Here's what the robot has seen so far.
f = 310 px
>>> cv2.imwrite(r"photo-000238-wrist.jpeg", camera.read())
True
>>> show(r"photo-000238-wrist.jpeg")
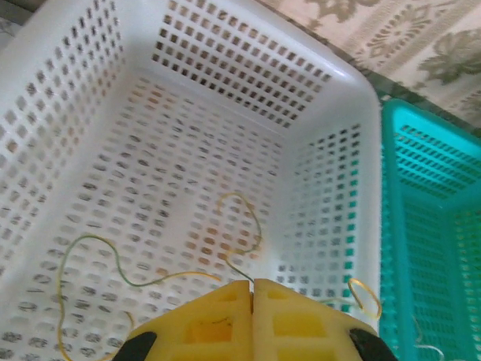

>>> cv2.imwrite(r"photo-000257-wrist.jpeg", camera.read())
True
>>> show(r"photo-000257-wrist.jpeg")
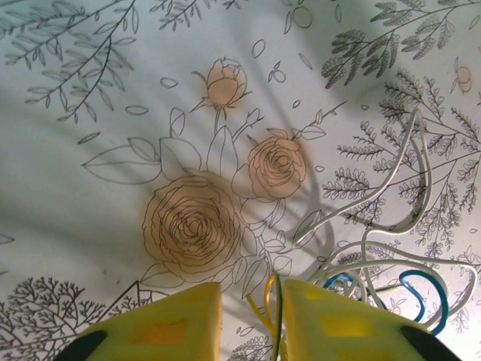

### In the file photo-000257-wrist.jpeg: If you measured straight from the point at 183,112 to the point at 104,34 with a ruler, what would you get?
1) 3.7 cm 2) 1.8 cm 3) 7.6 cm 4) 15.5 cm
1) 3.7 cm

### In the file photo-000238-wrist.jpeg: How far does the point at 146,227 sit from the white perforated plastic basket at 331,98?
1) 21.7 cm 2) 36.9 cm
1) 21.7 cm

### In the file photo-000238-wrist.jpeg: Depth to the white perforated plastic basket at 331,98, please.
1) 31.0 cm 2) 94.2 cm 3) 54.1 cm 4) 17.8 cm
1) 31.0 cm

